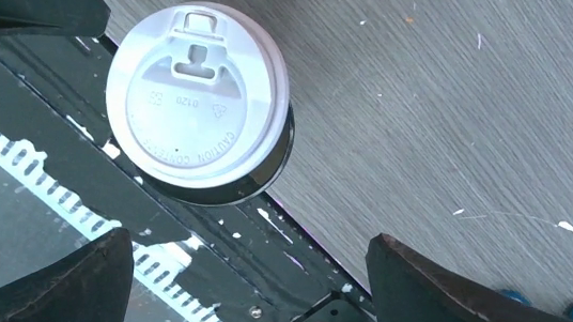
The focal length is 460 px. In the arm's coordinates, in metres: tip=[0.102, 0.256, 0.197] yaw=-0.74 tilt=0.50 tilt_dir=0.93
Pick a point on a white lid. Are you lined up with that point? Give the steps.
White lid: at (196, 80)
Going straight down, the gripper lands at: (260, 163)
Error right in the picture ≈ -0.030 m
Error up in the picture ≈ 0.037 m
Picture right, in the arm's axes = (cos(yaw), sin(yaw)) = (cos(-0.74), sin(-0.74)) = (0.738, -0.674)
Picture up, in the arm's axes = (-sin(yaw), cos(yaw)) = (0.674, 0.738)
Move = error right × picture right + error up × picture up = -0.030 × (0.738, -0.674) + 0.037 × (0.674, 0.738) = (0.003, 0.048) m
Goal = tip + move = (0.102, 0.256) + (0.003, 0.048) = (0.105, 0.304) m
Distance to move = √(0.003² + 0.048²) = 0.048 m
Lined up (within 0.02 m)? 0.048 ≥ 0.02, so no
